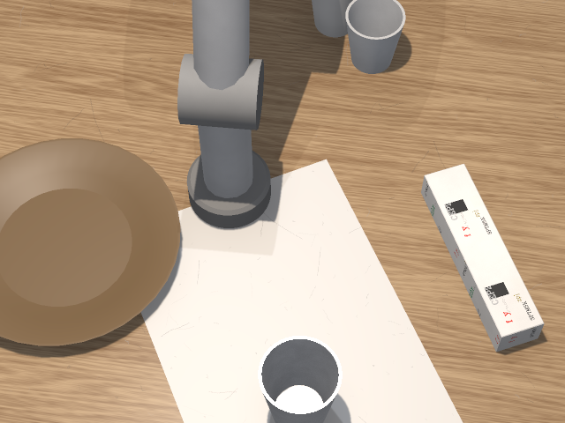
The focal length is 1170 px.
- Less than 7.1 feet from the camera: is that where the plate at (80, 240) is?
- Yes
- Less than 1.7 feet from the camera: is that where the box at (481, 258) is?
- No
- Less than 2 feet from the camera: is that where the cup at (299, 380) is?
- No
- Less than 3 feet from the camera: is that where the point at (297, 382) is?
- No
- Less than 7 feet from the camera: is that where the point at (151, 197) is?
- Yes
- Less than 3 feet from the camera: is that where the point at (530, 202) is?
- No
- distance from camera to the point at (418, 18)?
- It's roughly 4.6 feet from the lens.
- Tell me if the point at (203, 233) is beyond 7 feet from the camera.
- No
